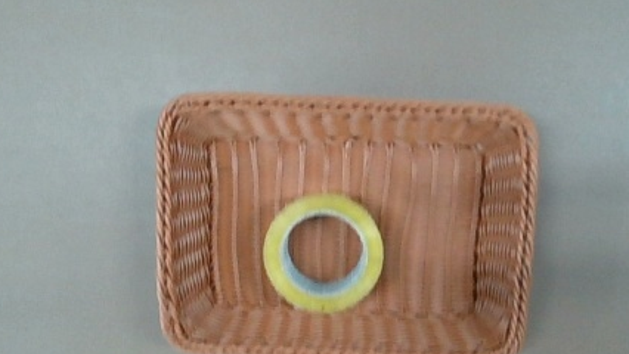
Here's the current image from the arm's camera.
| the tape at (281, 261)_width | 11 centimetres |
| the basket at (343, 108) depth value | 52 centimetres |
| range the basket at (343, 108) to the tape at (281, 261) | 15 centimetres |
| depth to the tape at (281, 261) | 55 centimetres |
